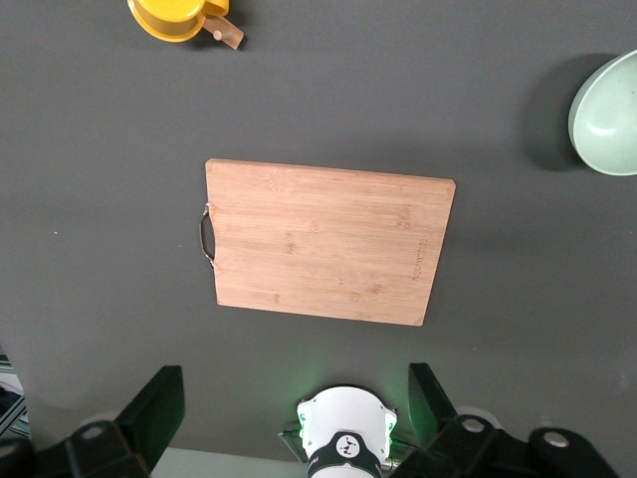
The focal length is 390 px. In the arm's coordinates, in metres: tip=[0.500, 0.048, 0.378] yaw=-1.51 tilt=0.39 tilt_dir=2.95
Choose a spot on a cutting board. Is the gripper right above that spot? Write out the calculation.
Cutting board: pixel (315, 241)
Where the gripper would land: (342, 159)
Offset right in the image ≈ -0.038 m
Offset up in the image ≈ -0.116 m
Image right, in the arm's axes = (cos(yaw), sin(yaw)) = (cos(-1.51), sin(-1.51)) = (0.061, -0.998)
Image up, in the arm's axes = (-sin(yaw), cos(yaw)) = (0.998, 0.061)
Move = offset right × image right + offset up × image up = -0.038 × (0.061, -0.998) + (-0.116) × (0.998, 0.061) = (-0.118, 0.031) m
Target = tip + move = (0.500, 0.048) + (-0.118, 0.031) = (0.382, 0.079) m
Distance to move = √((-0.118)² + 0.031²) = 0.122 m
Lined up (within 0.02 m)? 0.122 ≥ 0.02, so no
